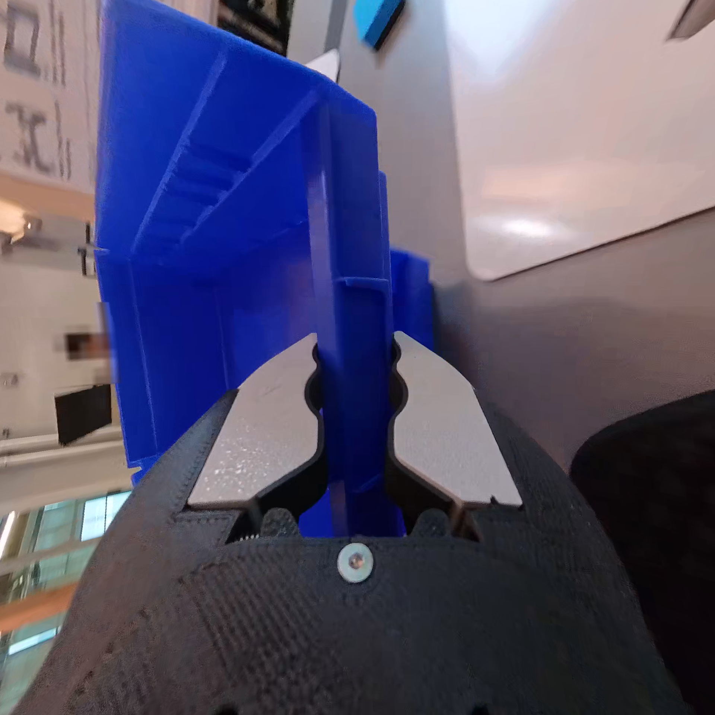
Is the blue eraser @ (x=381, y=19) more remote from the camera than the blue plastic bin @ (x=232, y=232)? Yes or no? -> yes
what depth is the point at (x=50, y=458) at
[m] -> about 4.176 m
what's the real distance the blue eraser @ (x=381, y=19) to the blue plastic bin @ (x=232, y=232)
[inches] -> about 11.5 in
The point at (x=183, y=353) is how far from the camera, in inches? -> about 12.2 in
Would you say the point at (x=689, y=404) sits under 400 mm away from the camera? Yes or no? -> yes
